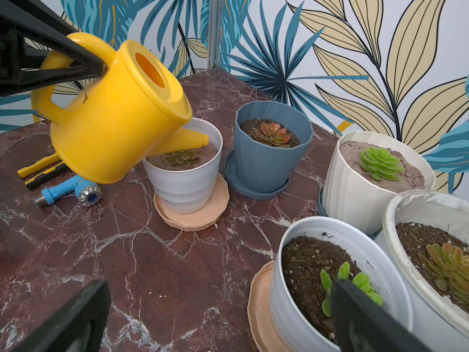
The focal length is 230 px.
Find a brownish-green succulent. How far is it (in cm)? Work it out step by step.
Pixel: (271, 134)
Edges: (260, 126), (286, 142)
Apparent span = √((286 − 260)² + (142 − 126)²) = 31 px
True span ≈ 5.3 cm
Distance = focal length × true span / apparent span = 230 × 5.3 / 31 = 39.3 cm
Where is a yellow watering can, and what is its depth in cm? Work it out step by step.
Pixel: (121, 121)
Edges: (50, 135), (170, 72)
Apparent span = √((170 − 50)² + (135 − 72)²) = 136 px
True span ≈ 13.7 cm
Distance = focal length × true span / apparent span = 230 × 13.7 / 136 = 23.2 cm
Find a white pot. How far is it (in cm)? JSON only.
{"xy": [297, 332], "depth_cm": 22.2}
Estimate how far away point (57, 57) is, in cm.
20.0
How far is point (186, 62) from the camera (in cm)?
83.7
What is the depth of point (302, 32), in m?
0.609
